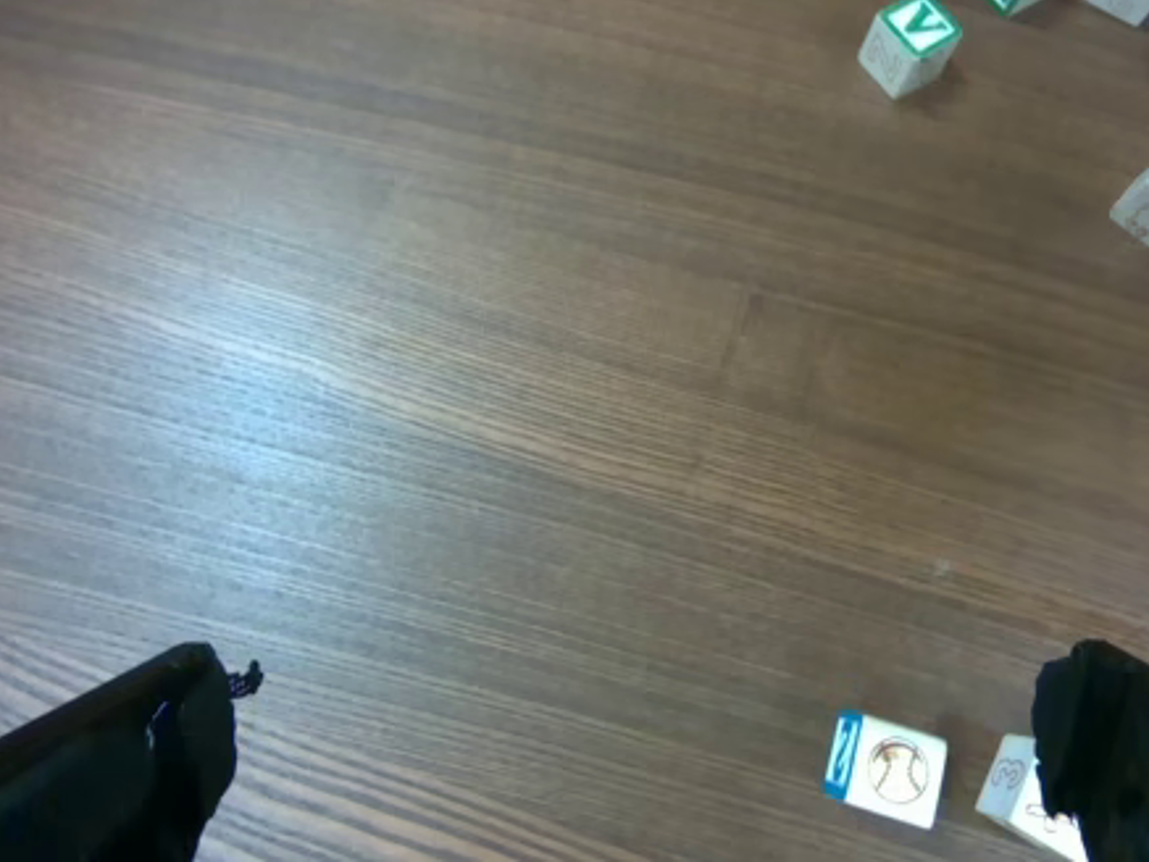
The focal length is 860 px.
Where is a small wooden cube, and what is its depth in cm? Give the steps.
Pixel: (913, 38)
Edge pixels: (879, 14), (937, 72)
Size in the image = √((937 - 879)² + (72 - 14)²) = 82 px
True size ≈ 3.8 cm
Depth = focal length · true size / size in the image = 860 · 3.8 / 82 = 39.9 cm
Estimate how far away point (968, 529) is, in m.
0.342
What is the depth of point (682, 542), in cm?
33.3
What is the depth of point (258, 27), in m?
0.397
